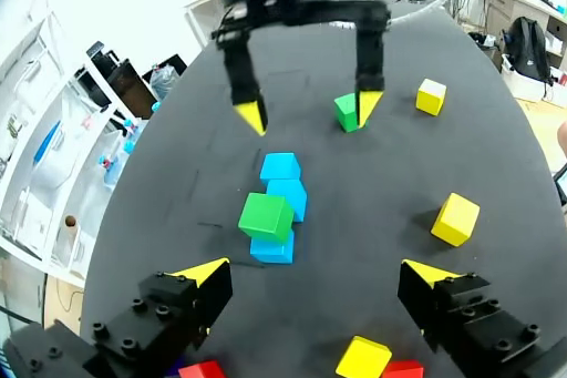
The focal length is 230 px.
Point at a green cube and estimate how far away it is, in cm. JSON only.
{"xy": [267, 214], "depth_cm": 16.5}
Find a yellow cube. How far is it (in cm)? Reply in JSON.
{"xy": [456, 217], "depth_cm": 16.1}
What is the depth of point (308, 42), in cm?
41.6
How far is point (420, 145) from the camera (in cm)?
24.0
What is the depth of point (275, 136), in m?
0.287
